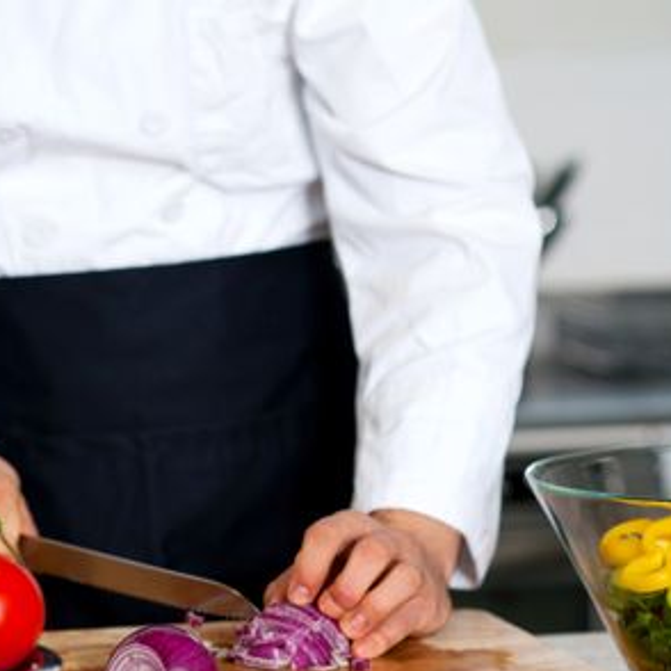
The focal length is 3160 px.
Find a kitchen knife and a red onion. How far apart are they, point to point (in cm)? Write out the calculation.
Kitchen knife: at (133, 578), depth: about 205.7 cm
Red onion: at (293, 642), depth: about 195.6 cm
Difference in the image plane: about 10.3 cm
Depth difference = 205.7 - 195.6 = 10.1 cm
Straight-line distance = sqrt(difference in the image plane^2 + depth difference^2) = sqrt(10.3^2 + 10.1^2) = 14.4 cm
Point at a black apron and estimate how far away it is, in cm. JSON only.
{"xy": [154, 407], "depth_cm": 232.2}
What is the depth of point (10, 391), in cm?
234.5
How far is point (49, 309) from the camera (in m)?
2.310
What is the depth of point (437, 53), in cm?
225.0
